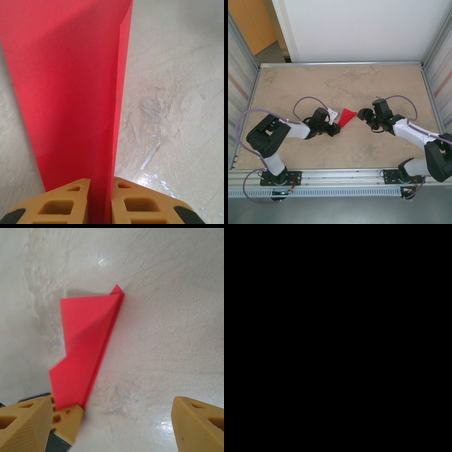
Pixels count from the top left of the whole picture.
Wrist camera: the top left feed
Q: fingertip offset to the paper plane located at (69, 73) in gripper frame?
Left: 0.6 inches / up: 1.9 inches / forward: 1.2 inches

